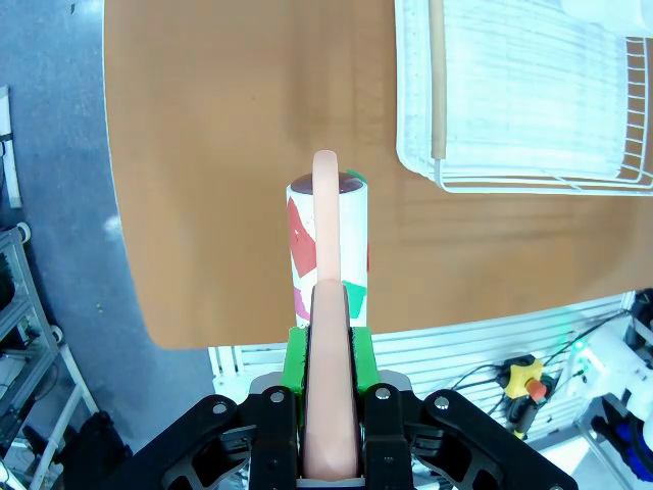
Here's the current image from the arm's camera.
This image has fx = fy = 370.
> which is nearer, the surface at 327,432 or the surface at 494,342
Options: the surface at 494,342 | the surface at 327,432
the surface at 327,432
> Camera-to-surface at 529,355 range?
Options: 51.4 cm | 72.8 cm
72.8 cm
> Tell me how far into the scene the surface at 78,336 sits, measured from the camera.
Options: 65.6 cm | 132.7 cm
132.7 cm
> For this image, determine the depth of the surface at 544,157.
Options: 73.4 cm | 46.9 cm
46.9 cm
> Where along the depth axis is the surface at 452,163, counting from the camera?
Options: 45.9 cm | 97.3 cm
45.9 cm
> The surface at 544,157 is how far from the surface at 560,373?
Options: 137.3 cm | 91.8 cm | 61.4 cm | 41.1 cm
61.4 cm
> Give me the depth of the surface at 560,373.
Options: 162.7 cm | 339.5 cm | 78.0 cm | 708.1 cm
78.0 cm
